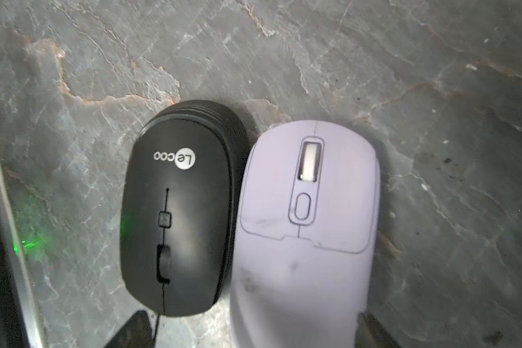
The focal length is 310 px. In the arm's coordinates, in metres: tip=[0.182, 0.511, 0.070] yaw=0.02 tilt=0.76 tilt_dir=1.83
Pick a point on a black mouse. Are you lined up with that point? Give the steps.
Black mouse: pixel (182, 208)
Spot straight below the gripper: (270, 312)
Gap right in the image ≈ -0.041 m
Gap up in the image ≈ 0.036 m
Image right, in the arm's axes = (cos(yaw), sin(yaw)) = (cos(0.02), sin(0.02)) = (1.000, 0.020)
Image up, in the arm's axes = (-sin(yaw), cos(yaw)) = (-0.020, 1.000)
Move = gap right * image right + gap up * image up = -0.041 * (1.000, 0.020) + 0.036 * (-0.020, 1.000) = (-0.042, 0.035) m
New position = tip + move = (0.182, 0.511) + (-0.042, 0.035) = (0.140, 0.546) m
Distance to move = sqrt((-0.042)^2 + 0.035^2) = 0.055 m
Lined up (within 0.02 m)? 0.055 >= 0.02, so no
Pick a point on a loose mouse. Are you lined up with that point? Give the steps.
Loose mouse: pixel (306, 252)
Spot straight below the gripper: (270, 312)
Gap right in the image ≈ 0.013 m
Gap up in the image ≈ 0.020 m
Image right, in the arm's axes = (cos(yaw), sin(yaw)) = (cos(0.02), sin(0.02)) = (1.000, 0.020)
Image up, in the arm's axes = (-sin(yaw), cos(yaw)) = (-0.020, 1.000)
Move = gap right * image right + gap up * image up = 0.013 * (1.000, 0.020) + 0.020 * (-0.020, 1.000) = (0.013, 0.020) m
New position = tip + move = (0.182, 0.511) + (0.013, 0.020) = (0.195, 0.531) m
Distance to move = sqrt(0.013^2 + 0.020^2) = 0.024 m
Lined up (within 0.02 m)? 0.024 >= 0.02, so no
